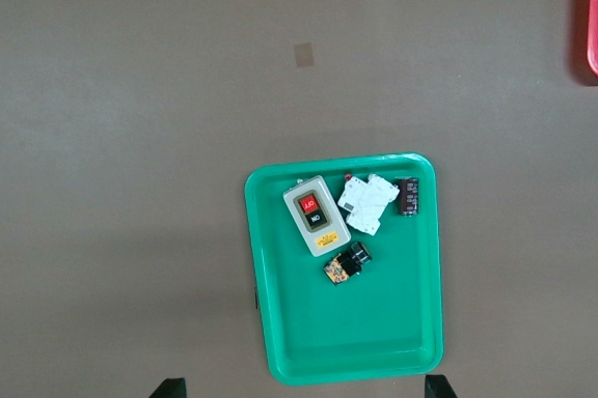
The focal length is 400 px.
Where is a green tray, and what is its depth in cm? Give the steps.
Position in the image: (375, 325)
Edge pixels: (337, 159), (358, 378)
Size in the image = sqrt((358 - 337)^2 + (378 - 159)^2) = 220 px
Actual size: about 33.1 cm
Distance = focal length * actual size / size in the image = 400 * 33.1 / 220 = 60.2 cm
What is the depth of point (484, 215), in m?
0.592
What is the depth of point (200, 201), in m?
0.583
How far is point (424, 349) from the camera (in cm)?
61.9
